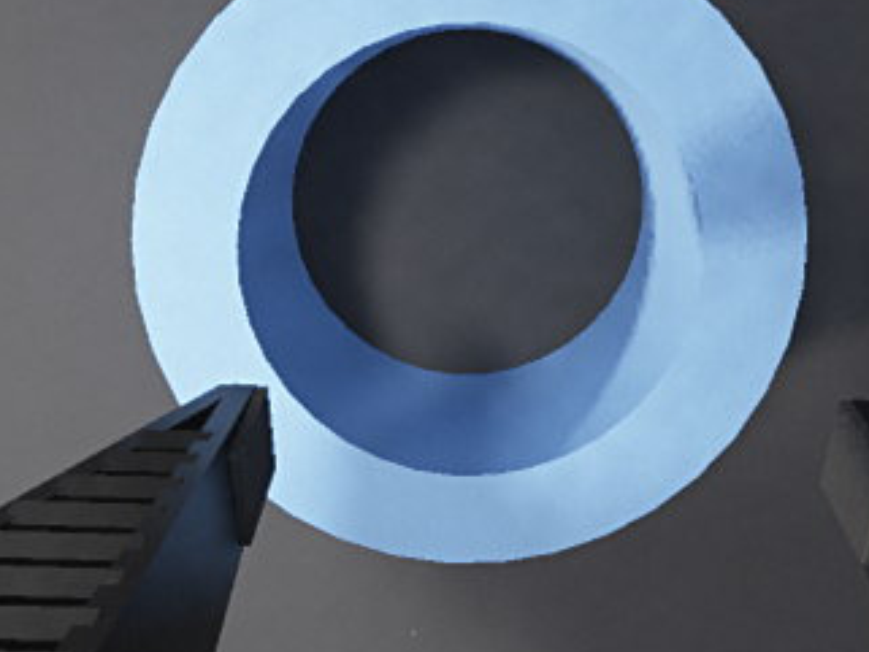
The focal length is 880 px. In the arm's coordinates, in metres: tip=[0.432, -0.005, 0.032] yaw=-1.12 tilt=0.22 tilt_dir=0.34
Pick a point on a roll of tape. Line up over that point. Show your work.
Roll of tape: pixel (559, 409)
Spot straight below the gripper: (512, 274)
Offset right in the picture ≈ 0.007 m
Offset up in the picture ≈ -0.019 m
Picture right, in the arm's axes = (cos(yaw), sin(yaw)) = (cos(-1.12), sin(-1.12)) = (0.436, -0.900)
Picture up, in the arm's axes = (-sin(yaw), cos(yaw)) = (0.900, 0.436)
Move = offset right × picture right + offset up × picture up = 0.007 × (0.436, -0.900) + (-0.019) × (0.900, 0.436) = (-0.014, -0.015) m
New position = tip + move = (0.432, -0.005) + (-0.014, -0.015) = (0.418, -0.020) m
Length of the move = √((-0.014)² + (-0.015)²) = 0.021 m
Already lined up (within 0.02 m)? 0.021 ≥ 0.02, so no
